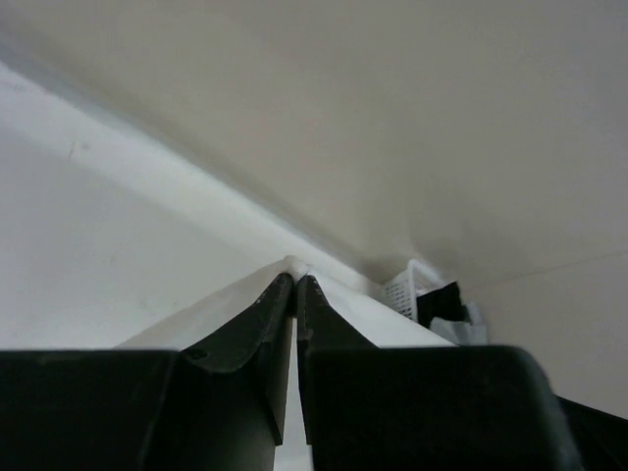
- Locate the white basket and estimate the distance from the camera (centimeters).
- (412, 289), 77.6 cm
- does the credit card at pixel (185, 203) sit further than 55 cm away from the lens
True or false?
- not visible
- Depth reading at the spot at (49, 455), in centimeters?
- approximately 2.9 cm
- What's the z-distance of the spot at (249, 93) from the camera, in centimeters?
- approximately 46.8 cm
